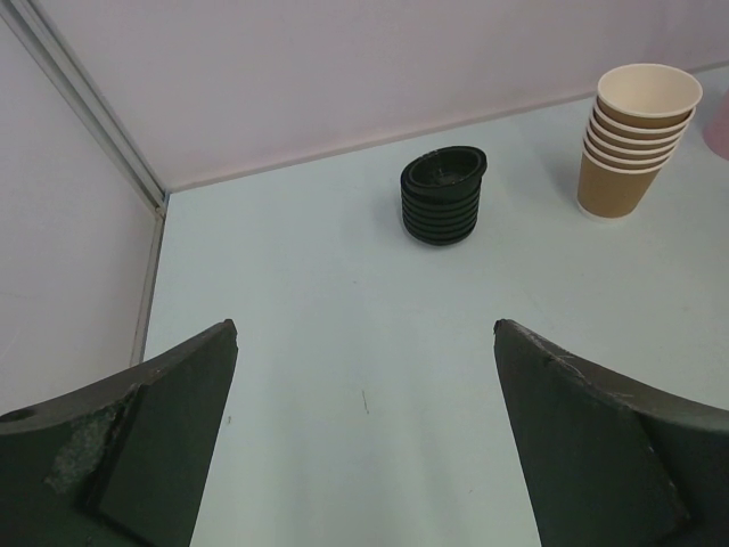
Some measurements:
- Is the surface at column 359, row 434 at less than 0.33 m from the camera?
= no
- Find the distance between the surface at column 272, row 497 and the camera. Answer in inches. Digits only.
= 15.7
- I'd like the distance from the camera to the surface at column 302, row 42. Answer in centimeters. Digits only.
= 56.6
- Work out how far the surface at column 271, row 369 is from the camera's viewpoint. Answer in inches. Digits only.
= 18.7
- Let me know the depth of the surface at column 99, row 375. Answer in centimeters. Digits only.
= 48.9
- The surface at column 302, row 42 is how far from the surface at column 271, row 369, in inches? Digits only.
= 16.1
